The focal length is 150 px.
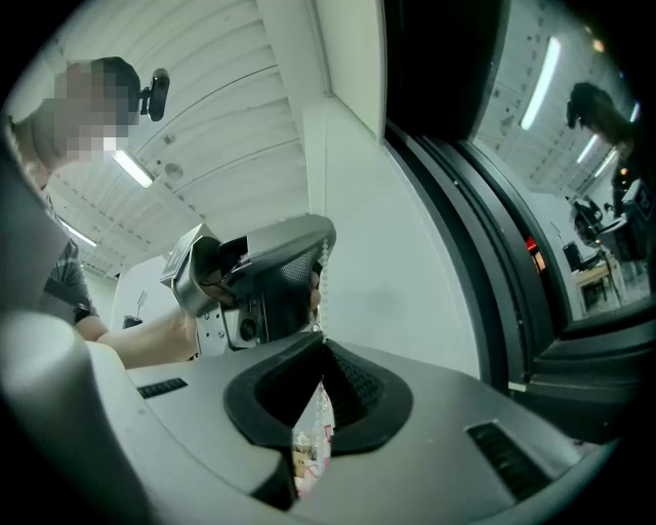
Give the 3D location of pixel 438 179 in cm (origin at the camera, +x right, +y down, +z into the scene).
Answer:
(22.2, -15.5, 23.7)

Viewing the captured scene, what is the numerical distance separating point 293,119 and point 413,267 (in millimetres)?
1497

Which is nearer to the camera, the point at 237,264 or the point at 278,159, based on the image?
the point at 237,264

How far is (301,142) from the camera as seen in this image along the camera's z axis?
4.034 feet

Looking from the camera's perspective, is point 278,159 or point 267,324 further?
point 278,159

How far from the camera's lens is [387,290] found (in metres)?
0.243

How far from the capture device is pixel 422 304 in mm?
220

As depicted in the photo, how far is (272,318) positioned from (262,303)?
17 mm

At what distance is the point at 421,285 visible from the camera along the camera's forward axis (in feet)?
0.753

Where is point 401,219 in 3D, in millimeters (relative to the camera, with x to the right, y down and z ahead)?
(152, -79, 276)

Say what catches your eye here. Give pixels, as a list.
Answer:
- chain [323,285]

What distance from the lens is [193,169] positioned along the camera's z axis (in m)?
1.218

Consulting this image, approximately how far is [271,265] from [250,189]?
74.91 inches

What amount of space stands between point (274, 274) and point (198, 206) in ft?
7.809

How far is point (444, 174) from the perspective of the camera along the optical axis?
0.219 meters

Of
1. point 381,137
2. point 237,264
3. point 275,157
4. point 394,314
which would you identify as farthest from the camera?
point 275,157

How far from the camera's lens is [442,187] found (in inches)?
9.07

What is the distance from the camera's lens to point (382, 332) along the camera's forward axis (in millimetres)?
224
